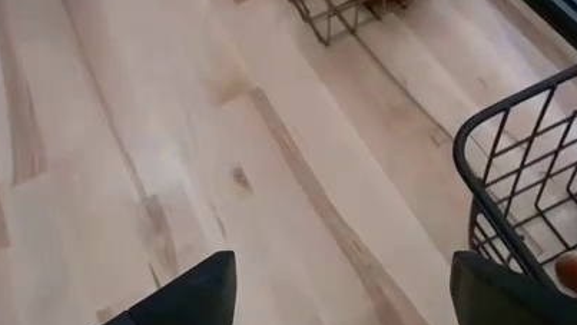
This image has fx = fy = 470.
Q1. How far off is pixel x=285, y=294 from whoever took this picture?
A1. It's 0.297 m away.

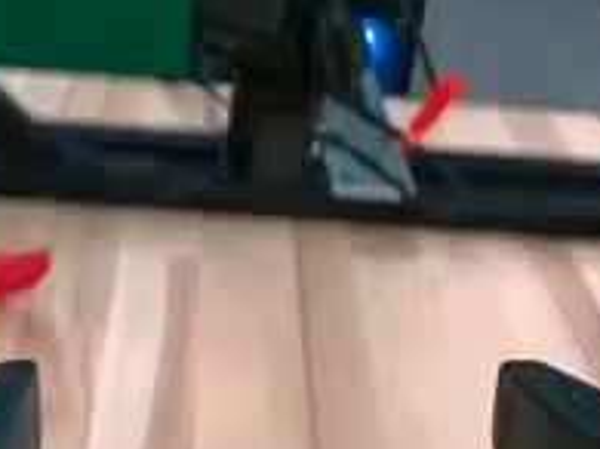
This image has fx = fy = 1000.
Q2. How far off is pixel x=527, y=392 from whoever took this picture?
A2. It's 0.102 m away.

